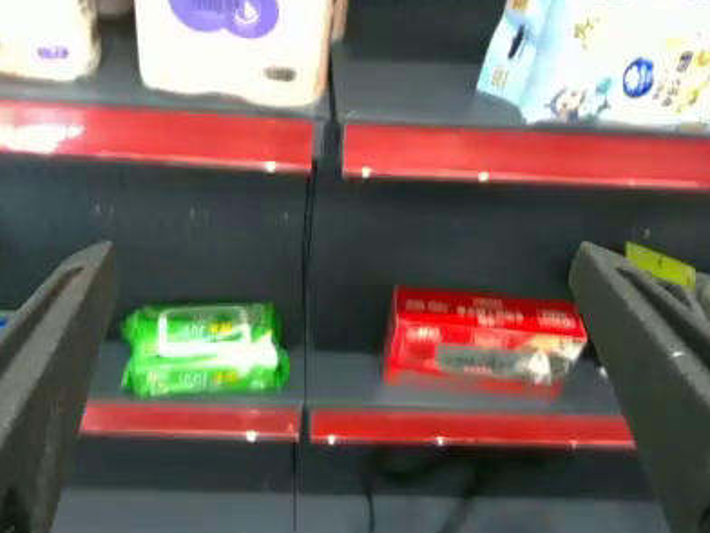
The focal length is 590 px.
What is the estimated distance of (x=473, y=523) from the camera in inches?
41.46

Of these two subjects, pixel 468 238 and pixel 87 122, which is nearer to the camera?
pixel 87 122

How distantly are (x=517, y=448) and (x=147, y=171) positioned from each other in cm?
86.1

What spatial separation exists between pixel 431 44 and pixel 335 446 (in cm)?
71.2

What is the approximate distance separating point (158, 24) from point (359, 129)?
0.567 feet

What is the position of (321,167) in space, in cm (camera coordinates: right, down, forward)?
(-3.1, -8.2, 49.8)

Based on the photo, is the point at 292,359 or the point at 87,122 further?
the point at 292,359

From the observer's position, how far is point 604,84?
0.493 metres

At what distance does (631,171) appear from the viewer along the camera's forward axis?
533 millimetres

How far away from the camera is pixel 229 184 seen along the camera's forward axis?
0.790 meters

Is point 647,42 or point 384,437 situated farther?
point 384,437

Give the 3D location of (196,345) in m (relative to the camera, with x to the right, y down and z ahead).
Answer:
(-0.187, 0.092, 0.672)

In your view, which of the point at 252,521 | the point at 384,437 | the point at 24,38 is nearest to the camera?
the point at 24,38

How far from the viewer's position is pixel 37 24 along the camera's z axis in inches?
17.02

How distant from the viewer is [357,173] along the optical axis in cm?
48.7

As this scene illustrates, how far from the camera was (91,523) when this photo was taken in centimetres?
85.8

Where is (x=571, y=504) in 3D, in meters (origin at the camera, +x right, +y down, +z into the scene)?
(0.397, 0.443, 1.115)

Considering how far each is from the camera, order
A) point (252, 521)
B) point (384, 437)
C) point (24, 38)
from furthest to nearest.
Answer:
point (252, 521), point (384, 437), point (24, 38)

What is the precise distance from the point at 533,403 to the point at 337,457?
395mm

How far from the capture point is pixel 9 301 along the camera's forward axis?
748 mm

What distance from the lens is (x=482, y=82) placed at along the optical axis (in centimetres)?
54.1

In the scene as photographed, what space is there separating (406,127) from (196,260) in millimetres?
477

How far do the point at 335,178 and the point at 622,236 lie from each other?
1.460 ft
